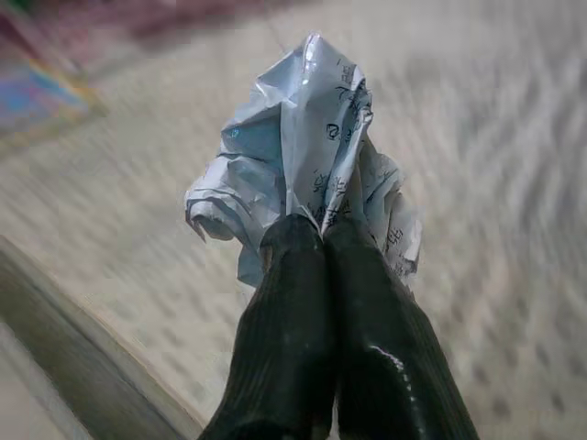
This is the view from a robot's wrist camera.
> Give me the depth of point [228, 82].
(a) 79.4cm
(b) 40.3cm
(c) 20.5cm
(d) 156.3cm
b
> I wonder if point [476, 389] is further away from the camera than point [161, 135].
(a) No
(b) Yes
a
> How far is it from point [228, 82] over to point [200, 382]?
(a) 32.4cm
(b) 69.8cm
a
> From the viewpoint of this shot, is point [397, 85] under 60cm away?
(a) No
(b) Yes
b
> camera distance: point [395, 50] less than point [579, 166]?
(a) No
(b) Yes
a
